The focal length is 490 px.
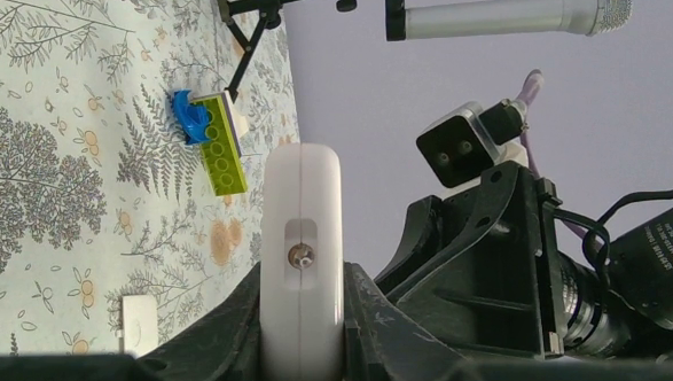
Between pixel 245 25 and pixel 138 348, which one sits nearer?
pixel 138 348

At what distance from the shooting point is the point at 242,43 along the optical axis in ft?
1.749

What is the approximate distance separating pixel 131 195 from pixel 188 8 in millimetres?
226

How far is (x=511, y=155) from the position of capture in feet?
0.971

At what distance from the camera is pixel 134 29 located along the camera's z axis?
382mm

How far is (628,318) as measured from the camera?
11.35 inches

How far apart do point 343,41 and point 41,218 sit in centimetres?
67.7

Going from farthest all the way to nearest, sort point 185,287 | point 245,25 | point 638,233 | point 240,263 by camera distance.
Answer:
1. point 245,25
2. point 240,263
3. point 185,287
4. point 638,233

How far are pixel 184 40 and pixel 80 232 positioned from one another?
0.241 metres

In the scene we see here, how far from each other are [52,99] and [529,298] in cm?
27.9

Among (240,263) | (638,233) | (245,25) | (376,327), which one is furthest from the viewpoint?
(245,25)

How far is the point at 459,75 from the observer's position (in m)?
0.825

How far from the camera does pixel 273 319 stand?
9.7cm

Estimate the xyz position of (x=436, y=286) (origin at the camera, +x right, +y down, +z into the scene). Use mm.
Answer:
(42, 41, 211)

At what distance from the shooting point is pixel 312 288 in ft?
0.323

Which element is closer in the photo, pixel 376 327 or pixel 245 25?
pixel 376 327

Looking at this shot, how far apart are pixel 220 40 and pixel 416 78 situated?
0.387m

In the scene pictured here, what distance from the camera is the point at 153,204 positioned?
14.70 inches

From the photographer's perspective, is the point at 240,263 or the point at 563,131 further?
the point at 563,131

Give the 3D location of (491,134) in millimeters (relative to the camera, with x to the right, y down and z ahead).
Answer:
(91, -33, 296)

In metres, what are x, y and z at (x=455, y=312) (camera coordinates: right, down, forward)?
(0.051, 0.053, 0.212)

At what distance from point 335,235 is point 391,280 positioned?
14.5 cm

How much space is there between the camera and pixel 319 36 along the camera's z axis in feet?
2.842
